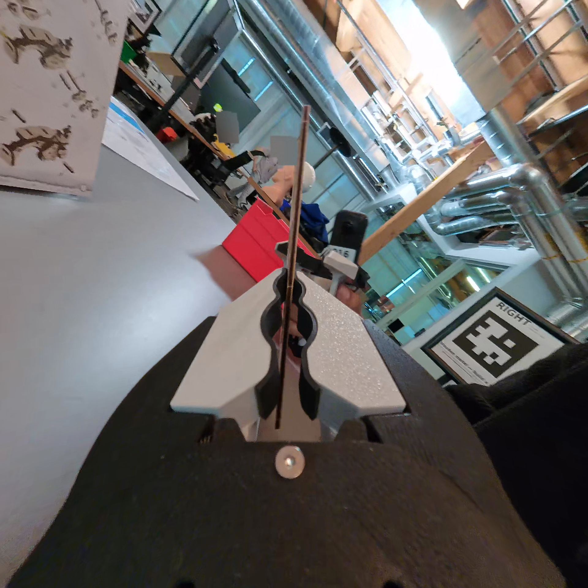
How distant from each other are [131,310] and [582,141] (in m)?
3.94

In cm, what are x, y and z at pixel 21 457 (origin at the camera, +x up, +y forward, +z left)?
(-5.6, 8.5, 9.4)

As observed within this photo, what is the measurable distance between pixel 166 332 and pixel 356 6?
5008 millimetres

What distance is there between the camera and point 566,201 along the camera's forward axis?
6.834 ft

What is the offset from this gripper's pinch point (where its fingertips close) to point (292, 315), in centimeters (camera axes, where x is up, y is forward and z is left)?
(-4.0, 14.9, 0.1)

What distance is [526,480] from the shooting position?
9.41 inches

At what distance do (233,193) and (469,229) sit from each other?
147.36 inches

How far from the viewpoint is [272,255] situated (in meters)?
0.43

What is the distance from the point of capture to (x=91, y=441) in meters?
0.10

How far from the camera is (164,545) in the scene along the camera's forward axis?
0.04 meters

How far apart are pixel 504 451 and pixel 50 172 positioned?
0.48 m

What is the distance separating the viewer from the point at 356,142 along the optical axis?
4.81 metres

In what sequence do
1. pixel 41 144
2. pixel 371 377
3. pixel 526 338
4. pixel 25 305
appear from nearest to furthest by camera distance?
pixel 371 377, pixel 25 305, pixel 41 144, pixel 526 338

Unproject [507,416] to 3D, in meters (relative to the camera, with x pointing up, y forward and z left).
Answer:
(-0.146, 0.294, -0.254)

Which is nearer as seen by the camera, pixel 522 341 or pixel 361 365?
pixel 361 365

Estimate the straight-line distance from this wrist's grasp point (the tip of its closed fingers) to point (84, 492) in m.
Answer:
0.12

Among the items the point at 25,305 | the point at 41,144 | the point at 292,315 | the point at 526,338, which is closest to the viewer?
the point at 25,305

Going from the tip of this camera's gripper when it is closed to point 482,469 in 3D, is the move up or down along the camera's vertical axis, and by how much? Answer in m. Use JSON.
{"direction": "down", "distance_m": 0.052}

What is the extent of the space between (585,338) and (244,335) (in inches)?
141.10

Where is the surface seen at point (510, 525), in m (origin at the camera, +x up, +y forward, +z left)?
(-0.042, 0.045, -0.040)

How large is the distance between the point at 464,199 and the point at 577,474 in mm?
3464

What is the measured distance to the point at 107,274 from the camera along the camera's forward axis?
0.572 feet

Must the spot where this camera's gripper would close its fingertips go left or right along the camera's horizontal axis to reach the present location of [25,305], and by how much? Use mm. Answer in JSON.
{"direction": "left", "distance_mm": 129}

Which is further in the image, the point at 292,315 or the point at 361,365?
the point at 292,315

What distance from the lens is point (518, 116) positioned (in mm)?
2533

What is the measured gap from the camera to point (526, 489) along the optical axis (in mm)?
234

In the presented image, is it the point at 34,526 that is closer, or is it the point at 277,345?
the point at 34,526
